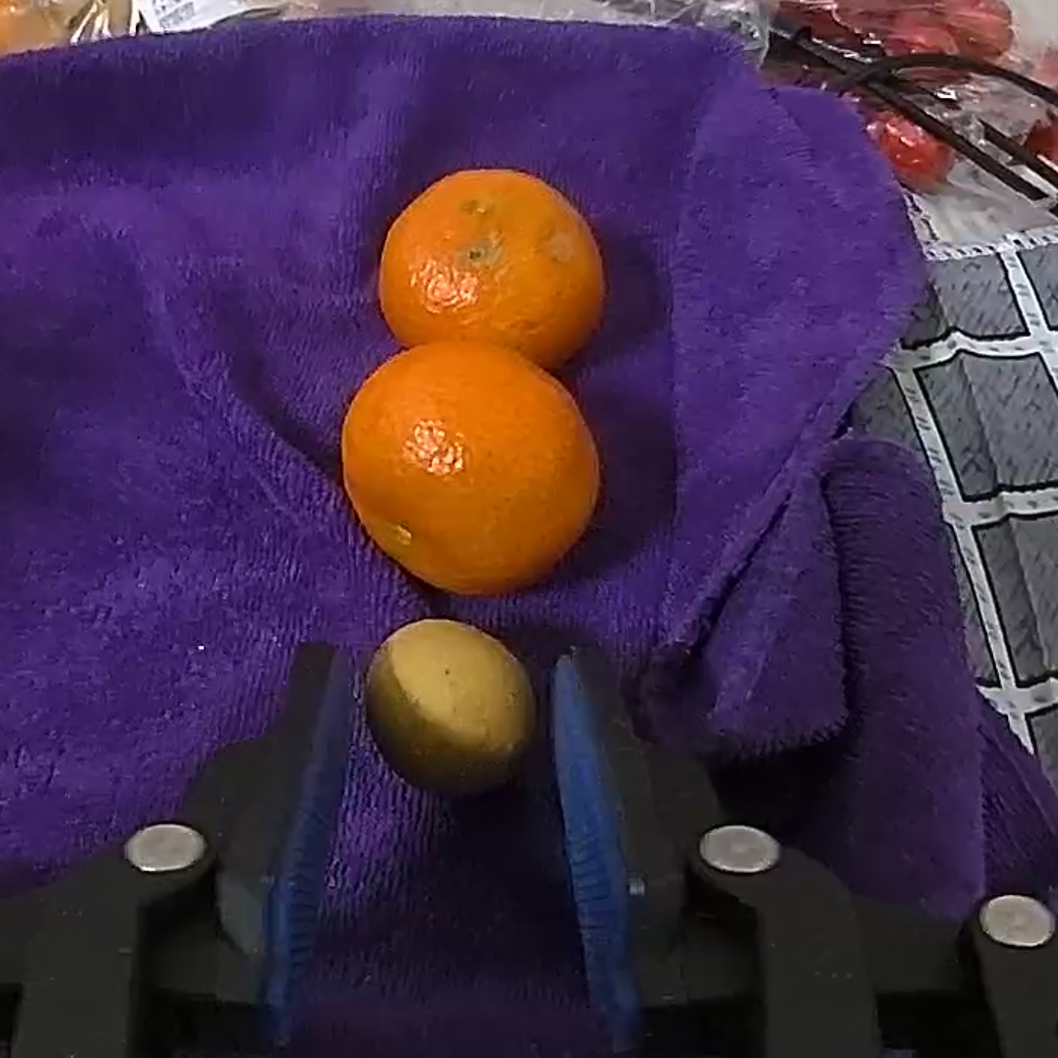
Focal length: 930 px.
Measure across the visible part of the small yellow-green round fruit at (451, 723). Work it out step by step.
True size ≈ 2.3 cm
Endpoints: (451, 621), (451, 794)
Apparent size = 794 − 621 = 173 px
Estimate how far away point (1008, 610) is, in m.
0.149
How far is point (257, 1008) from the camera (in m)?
0.060
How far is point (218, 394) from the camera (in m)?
0.174
